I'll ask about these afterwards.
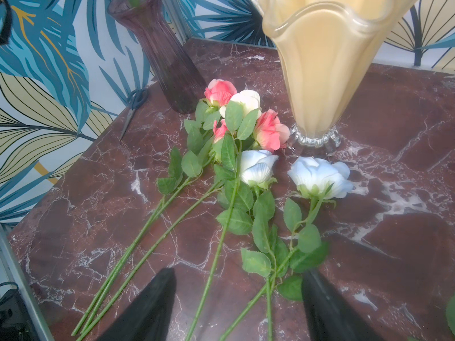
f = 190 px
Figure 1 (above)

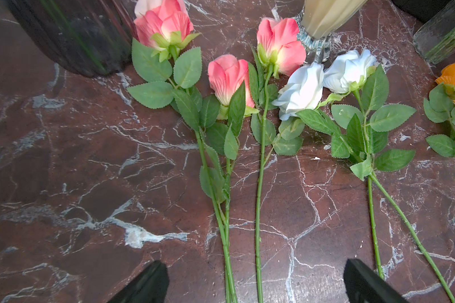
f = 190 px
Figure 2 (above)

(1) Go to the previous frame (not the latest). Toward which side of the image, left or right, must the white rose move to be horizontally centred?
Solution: left
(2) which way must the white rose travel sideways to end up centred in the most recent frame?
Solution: left
